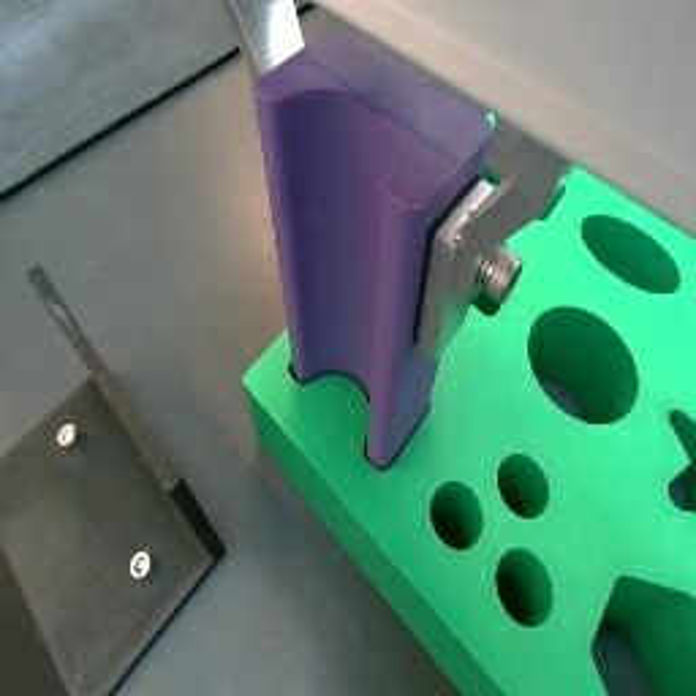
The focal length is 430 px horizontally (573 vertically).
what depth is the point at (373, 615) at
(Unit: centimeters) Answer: approximately 20.4 centimeters
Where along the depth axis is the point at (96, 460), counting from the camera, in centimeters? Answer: approximately 23.2 centimeters
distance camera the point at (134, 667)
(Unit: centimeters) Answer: approximately 19.3 centimeters
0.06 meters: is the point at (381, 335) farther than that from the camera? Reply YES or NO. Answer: YES
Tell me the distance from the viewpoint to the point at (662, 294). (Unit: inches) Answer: approximately 8.9 inches
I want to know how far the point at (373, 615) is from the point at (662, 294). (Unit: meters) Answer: approximately 0.199 meters
